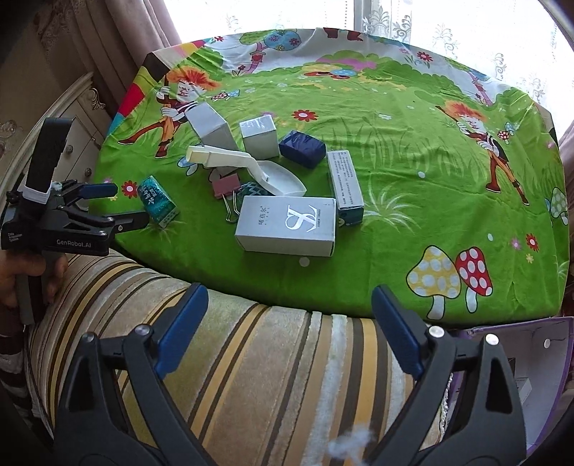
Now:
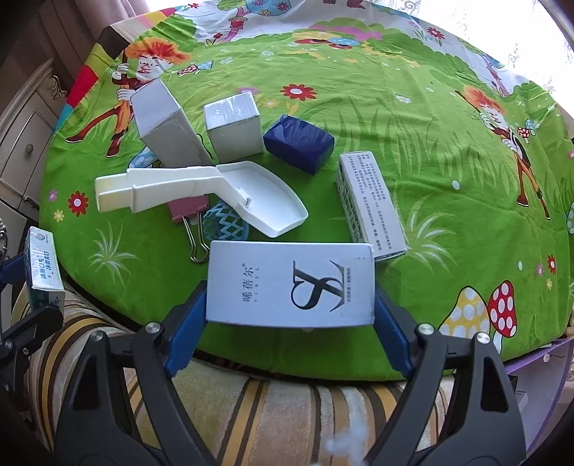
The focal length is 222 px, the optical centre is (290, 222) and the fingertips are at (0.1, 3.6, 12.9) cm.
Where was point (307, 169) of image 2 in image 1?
[308, 165]
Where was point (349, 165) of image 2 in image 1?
[331, 157]
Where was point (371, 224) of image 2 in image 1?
[341, 190]
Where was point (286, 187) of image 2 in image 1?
[293, 175]
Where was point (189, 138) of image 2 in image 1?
[231, 141]
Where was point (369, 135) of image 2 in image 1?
[353, 143]
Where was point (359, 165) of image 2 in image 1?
[338, 157]
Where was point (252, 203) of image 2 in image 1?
[270, 180]
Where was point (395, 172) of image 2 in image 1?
[371, 166]
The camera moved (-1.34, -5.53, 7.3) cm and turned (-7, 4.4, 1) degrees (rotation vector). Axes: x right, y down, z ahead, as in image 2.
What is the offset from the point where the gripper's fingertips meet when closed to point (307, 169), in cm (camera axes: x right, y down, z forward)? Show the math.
Match in image 1: (308, 165)
Lens distortion: small
With the camera's turn undone = (308, 165) rotated by (7, -4.4, -1) degrees = (290, 135)
Disparity in y = 135 − 169 = -34 px
Pixels from centre = 135 − 222 = -87 px
Depth = (focal length × move down − pixels from centre × move ahead) / disparity = (222 × (-5.53) − (-87) × 7.3) / (-34) = (-1227.66 − (-635.1)) / (-34) = -592.56 / (-34) = 17.4 cm
Right of the camera = (x − centre x) × depth / focal length = (307 − 290) × 17.4 / 222 = 1.3 cm
Down from the camera = (y − centre y) × depth / focal length = (169 − 222) × 17.4 / 222 = -4.2 cm
From the fingertips = (right, down, depth) − fingertips = (1.3, -4.2, 17.4) − (0.1, 3.6, 12.9) = (1.2, -7.8, 4.5) cm
Between the fingers? no
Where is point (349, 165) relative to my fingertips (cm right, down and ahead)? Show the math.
Match in image 1: (331, 157)
Lens distortion: small
With the camera's turn undone = (331, 157) rotated by (7, -4.4, -1) degrees = (314, 127)
Disparity in y = 127 − 165 = -38 px
Pixels from centre = 127 − 222 = -95 px
Depth = (focal length × move down − pixels from centre × move ahead) / disparity = (222 × (-5.53) − (-95) × 7.3) / (-38) = (-1227.66 − (-693.5)) / (-38) = -534.16 / (-38) = 14.1 cm
Right of the camera ≈ 3.9 cm
Down from the camera ≈ -3.9 cm
From the fingertips = (right, down, depth) − fingertips = (3.9, -3.9, 14.1) − (0.1, 3.6, 12.9) = (3.8, -7.5, 1.2) cm
Between the fingers? no
